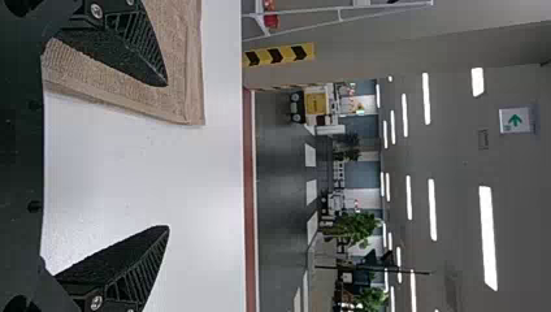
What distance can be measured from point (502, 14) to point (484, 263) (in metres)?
3.25

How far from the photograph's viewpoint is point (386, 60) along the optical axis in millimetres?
2323

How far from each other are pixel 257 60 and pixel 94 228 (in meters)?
2.18

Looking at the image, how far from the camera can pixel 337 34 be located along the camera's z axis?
2100mm

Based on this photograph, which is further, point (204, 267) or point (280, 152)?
point (280, 152)

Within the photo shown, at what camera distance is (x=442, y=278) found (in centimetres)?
534.0

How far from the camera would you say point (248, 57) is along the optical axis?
2.28 metres

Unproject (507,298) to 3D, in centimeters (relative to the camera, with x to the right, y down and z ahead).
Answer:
(257.1, 162.1, 316.1)

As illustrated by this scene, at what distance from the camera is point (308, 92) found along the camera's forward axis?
5.18m

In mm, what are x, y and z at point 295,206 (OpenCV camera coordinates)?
(299, 961, 5297)

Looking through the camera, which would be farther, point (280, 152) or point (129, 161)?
point (280, 152)

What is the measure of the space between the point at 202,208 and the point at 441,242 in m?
6.15

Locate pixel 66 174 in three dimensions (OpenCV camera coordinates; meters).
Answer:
(-0.178, 0.017, 0.234)

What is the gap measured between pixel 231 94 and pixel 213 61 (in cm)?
8.6

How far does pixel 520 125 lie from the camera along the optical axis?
2569 millimetres

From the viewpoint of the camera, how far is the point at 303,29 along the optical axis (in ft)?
6.74

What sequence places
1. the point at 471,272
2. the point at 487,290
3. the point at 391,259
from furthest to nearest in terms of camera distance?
the point at 391,259
the point at 471,272
the point at 487,290

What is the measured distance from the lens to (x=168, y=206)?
0.36 m

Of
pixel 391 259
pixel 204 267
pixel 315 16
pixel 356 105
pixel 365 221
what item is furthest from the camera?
pixel 356 105

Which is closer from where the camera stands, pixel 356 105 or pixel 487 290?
pixel 487 290

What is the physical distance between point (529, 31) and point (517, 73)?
1148mm

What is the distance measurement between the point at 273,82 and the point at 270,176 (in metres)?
1.43

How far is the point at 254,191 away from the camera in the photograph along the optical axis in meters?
3.13
